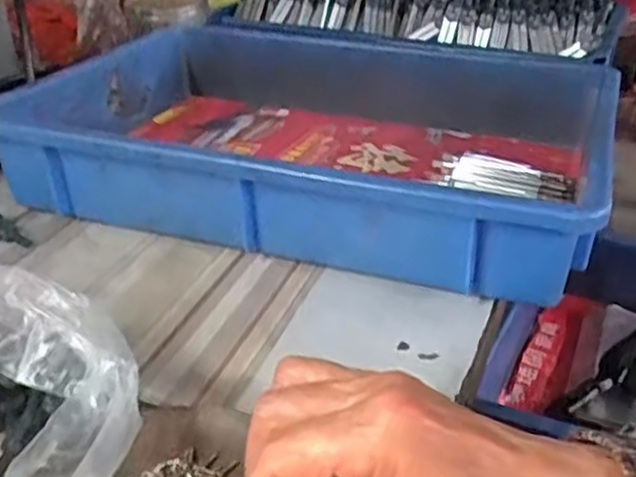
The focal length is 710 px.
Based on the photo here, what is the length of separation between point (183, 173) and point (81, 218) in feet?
0.367

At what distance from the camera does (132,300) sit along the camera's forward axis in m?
0.446

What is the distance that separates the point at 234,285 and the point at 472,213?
0.523 feet

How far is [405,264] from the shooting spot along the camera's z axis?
17.45 inches

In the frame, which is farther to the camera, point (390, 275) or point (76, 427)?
point (390, 275)

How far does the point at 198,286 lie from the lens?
452 millimetres

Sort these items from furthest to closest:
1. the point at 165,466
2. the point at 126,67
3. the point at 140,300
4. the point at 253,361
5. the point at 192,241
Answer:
the point at 126,67
the point at 192,241
the point at 140,300
the point at 253,361
the point at 165,466

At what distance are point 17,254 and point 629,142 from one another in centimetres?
222.0

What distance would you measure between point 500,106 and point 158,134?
1.051 ft

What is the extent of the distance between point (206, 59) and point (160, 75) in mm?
52

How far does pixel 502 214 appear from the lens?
38.2 cm

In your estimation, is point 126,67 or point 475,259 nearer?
point 475,259

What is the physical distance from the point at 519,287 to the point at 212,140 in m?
0.342

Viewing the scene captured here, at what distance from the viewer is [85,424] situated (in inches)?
12.58

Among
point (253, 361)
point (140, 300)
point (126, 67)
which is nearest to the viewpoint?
point (253, 361)

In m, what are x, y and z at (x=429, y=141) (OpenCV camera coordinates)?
(0.103, -0.090, 0.652)

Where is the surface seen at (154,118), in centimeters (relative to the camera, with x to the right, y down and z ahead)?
(-15.9, -11.7, 70.4)

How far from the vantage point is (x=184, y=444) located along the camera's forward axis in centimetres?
32.2

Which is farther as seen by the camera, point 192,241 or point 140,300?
point 192,241

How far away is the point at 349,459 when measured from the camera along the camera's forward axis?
0.222 m

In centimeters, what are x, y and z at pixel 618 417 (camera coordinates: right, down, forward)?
(24.5, 14.6, 56.1)

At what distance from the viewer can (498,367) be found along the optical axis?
56.4 centimetres

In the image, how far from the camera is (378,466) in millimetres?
220
